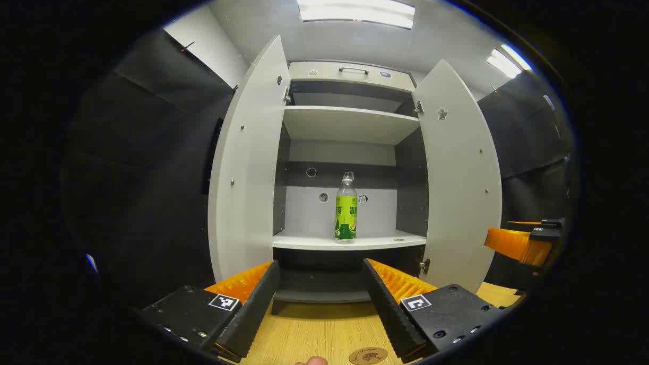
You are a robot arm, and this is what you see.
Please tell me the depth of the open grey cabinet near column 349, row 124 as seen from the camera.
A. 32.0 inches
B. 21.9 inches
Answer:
B. 21.9 inches
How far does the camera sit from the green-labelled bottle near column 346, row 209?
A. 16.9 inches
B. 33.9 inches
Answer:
A. 16.9 inches
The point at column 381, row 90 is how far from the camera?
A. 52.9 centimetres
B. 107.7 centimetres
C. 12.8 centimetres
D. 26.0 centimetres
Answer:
A. 52.9 centimetres
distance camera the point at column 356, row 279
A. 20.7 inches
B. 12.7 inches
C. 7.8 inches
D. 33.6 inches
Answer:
A. 20.7 inches
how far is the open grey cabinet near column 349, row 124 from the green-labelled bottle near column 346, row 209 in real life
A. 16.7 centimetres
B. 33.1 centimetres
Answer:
B. 33.1 centimetres
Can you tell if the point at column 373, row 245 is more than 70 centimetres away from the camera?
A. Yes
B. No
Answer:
B. No
